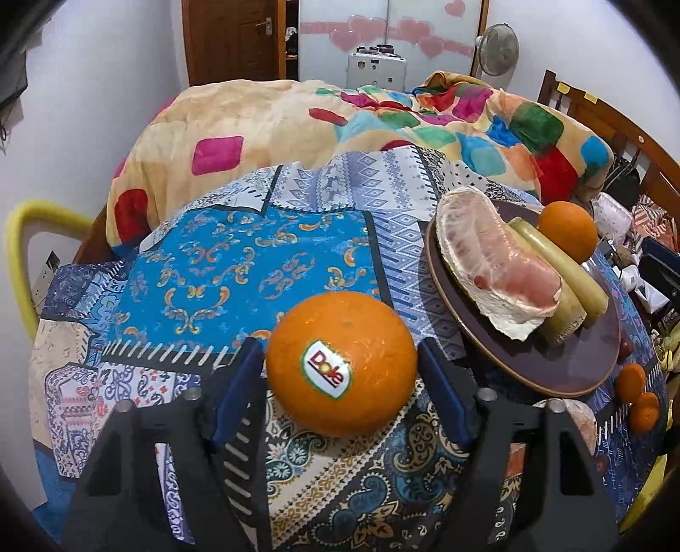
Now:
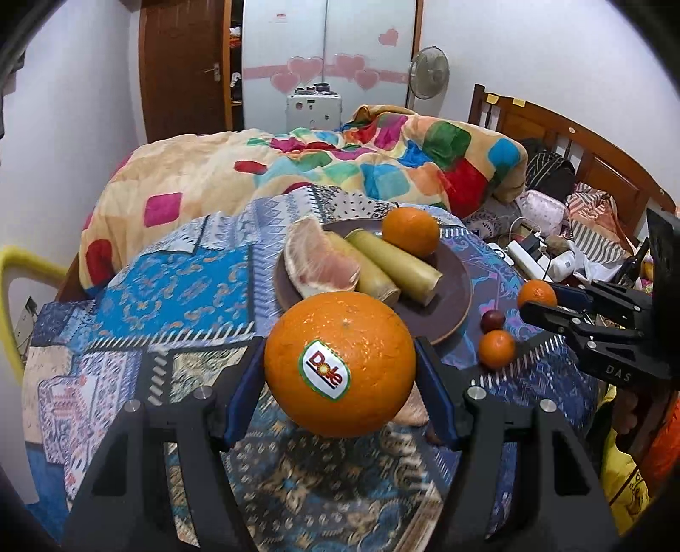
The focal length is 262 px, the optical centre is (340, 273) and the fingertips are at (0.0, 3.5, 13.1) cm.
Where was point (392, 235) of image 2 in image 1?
[555, 235]
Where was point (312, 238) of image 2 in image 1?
[485, 222]
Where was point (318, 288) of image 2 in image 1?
[507, 300]
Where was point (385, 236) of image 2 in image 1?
[547, 234]
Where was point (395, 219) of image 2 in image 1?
[555, 214]
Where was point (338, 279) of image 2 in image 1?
[537, 293]
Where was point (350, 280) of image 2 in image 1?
[554, 296]
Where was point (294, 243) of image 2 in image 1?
[454, 223]
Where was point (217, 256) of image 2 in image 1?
[312, 222]
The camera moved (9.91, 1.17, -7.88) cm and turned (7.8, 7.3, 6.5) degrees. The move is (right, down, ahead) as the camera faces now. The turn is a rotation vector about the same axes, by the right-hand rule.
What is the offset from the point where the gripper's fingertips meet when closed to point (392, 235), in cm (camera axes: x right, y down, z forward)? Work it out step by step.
Match in image 1: (555, 235)
Lens distortion: too large to triangulate
Depth: about 25.7 cm
Right of the camera = (x - centre x) * depth / focal length = (392 - 340) * 25.7 / 262 = 5.1 cm
Down from the camera = (y - centre y) * depth / focal length = (235 - 273) * 25.7 / 262 = -3.7 cm
Offset = (right, down, depth) - fingertips = (5.1, -3.7, 25.7) - (0.0, 3.5, 13.1) = (5.1, -7.2, 12.6) cm
Between the fingers? no
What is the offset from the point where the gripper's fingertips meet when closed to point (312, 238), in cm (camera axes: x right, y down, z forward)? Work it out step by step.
Match in image 1: (485, 222)
Lens distortion: too large to triangulate
Depth: about 23.7 cm
Right of the camera = (x - centre x) * depth / focal length = (312 - 340) * 23.7 / 262 = -2.5 cm
Down from the camera = (y - centre y) * depth / focal length = (238 - 273) * 23.7 / 262 = -3.2 cm
Offset = (right, down, depth) - fingertips = (-2.5, -3.2, 23.7) - (0.0, 3.5, 13.1) = (-2.5, -6.7, 10.6) cm
Between the fingers? no
